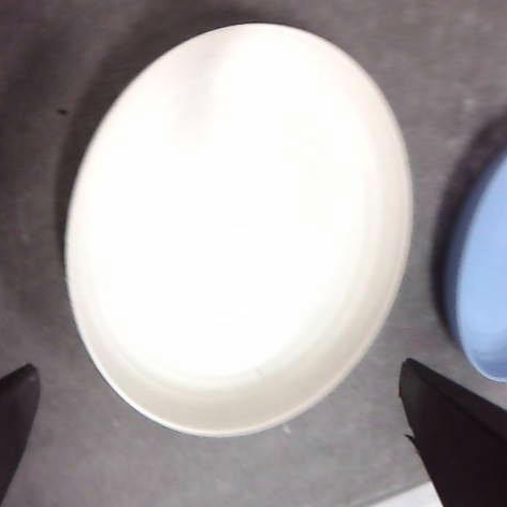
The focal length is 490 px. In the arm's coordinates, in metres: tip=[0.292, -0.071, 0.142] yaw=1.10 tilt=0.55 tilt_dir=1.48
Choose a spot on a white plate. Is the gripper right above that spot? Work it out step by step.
White plate: at (241, 214)
Where the gripper would land: (100, 290)
Error right in the picture ≈ 0.080 m
Error up in the picture ≈ 0.031 m
Picture right, in the arm's axes = (cos(yaw), sin(yaw)) = (cos(1.10), sin(1.10)) = (0.454, 0.891)
Picture up, in the arm's axes = (-sin(yaw), cos(yaw)) = (-0.891, 0.454)
Move = error right × picture right + error up × picture up = 0.080 × (0.454, 0.891) + 0.031 × (-0.891, 0.454) = (0.009, 0.085) m
New position = tip + move = (0.292, -0.071) + (0.009, 0.085) = (0.301, 0.014) m
Distance to move = √(0.009² + 0.085²) = 0.085 m
Lined up (within 0.02 m)? 0.085 ≥ 0.02, so no
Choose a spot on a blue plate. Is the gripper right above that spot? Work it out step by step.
Blue plate: at (501, 281)
Where the gripper would land: (100, 290)
Error right in the picture ≈ 0.321 m
Error up in the picture ≈ -0.034 m
Picture right, in the arm's axes = (cos(yaw), sin(yaw)) = (cos(1.10), sin(1.10)) = (0.454, 0.891)
Picture up, in the arm's axes = (-sin(yaw), cos(yaw)) = (-0.891, 0.454)
Move = error right × picture right + error up × picture up = 0.321 × (0.454, 0.891) + (-0.034) × (-0.891, 0.454) = (0.176, 0.271) m
New position = tip + move = (0.292, -0.071) + (0.176, 0.271) = (0.468, 0.200) m
Distance to move = √(0.176² + 0.271²) = 0.323 m
Lined up (within 0.02 m)? 0.323 ≥ 0.02, so no
